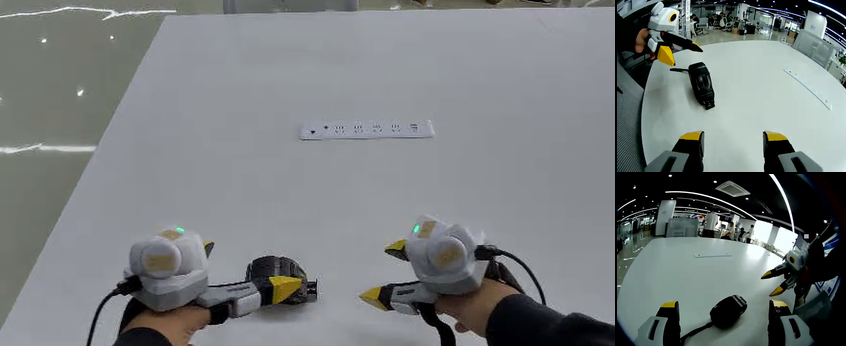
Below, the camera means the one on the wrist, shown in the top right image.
How far does the tape measure at pixel (702, 85) lie from the point of view of this shot?
around 21.6 centimeters
does the spot at pixel (677, 63) sit further than 20 centimeters away from the lens
yes
depth check: the spot at pixel (805, 51) vs the spot at pixel (676, 92), which is farther
the spot at pixel (805, 51)
Is the spot at pixel (772, 27) nearer the camera than the spot at pixel (712, 139) is?
no
Say which is more distant from the camera: the spot at pixel (796, 68) or the spot at pixel (794, 119).
the spot at pixel (796, 68)
